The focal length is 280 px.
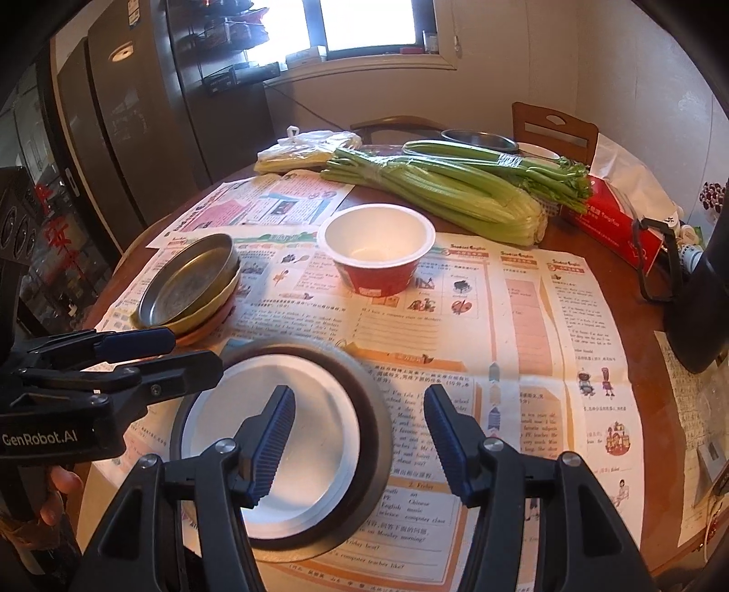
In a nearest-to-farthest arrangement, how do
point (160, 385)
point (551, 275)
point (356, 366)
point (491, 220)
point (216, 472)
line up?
point (216, 472), point (160, 385), point (356, 366), point (551, 275), point (491, 220)

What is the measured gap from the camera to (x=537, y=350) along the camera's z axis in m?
0.206

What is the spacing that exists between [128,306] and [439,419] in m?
0.441

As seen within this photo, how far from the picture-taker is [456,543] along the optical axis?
125 mm

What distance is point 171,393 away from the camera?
95mm

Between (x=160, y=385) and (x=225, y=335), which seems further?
(x=225, y=335)

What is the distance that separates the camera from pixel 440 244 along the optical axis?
315 mm

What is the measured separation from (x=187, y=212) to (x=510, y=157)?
0.634 meters

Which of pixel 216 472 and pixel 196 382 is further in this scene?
pixel 196 382

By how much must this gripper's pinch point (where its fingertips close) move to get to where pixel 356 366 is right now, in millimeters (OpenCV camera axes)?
(-4, -7, 42)

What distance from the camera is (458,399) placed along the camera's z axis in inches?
7.39

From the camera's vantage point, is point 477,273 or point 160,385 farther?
point 477,273

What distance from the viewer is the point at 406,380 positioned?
0.663 feet

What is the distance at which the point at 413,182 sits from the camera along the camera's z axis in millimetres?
345

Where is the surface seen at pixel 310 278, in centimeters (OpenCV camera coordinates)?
(-5.4, -4.2, 29.1)

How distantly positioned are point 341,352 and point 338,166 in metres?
0.411

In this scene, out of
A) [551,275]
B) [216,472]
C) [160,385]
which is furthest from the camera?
[551,275]

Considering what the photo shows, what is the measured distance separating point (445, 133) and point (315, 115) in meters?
0.978

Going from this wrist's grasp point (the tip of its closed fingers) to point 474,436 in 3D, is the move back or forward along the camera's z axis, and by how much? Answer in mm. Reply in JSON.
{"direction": "back", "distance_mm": 49}

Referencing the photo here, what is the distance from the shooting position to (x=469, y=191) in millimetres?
311

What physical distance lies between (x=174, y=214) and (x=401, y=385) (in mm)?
636

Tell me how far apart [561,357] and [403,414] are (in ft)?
0.491

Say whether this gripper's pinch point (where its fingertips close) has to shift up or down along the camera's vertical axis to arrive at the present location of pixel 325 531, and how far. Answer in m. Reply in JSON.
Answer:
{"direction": "down", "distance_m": 0.067}

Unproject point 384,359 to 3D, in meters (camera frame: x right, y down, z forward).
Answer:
(0.018, 0.032, 0.219)

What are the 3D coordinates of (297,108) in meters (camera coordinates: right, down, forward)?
(-0.321, -1.057, 1.092)

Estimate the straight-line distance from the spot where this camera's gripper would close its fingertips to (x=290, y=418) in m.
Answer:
0.037

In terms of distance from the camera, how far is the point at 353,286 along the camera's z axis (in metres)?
0.262
